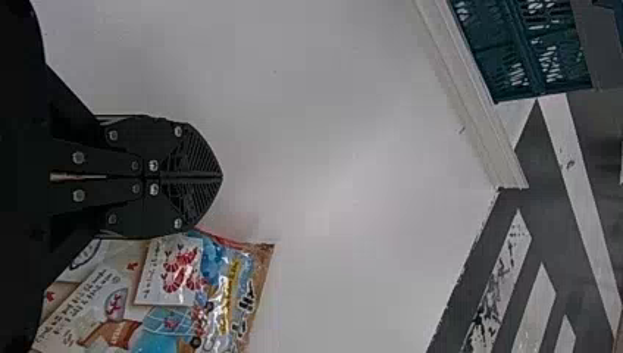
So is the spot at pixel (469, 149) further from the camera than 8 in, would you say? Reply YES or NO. YES
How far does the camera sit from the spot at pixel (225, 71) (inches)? 9.2 in
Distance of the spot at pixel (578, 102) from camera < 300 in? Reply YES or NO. YES
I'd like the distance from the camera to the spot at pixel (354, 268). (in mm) 320 mm
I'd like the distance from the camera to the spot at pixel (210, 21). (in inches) 8.9 in
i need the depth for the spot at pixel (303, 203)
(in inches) 11.0 in
